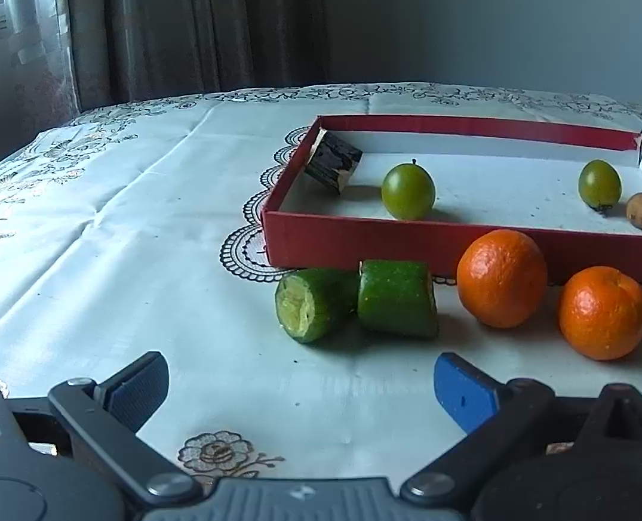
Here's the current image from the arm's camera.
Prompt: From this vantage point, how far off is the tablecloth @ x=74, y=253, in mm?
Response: 267 millimetres

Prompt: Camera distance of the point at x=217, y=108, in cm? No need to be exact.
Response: 55 centimetres

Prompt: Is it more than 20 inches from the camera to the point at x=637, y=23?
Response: Yes

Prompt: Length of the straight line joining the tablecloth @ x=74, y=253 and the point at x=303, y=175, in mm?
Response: 168 millimetres

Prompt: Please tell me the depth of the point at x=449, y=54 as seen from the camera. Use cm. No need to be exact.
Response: 113 centimetres

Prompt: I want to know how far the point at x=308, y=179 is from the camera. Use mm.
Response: 317 millimetres

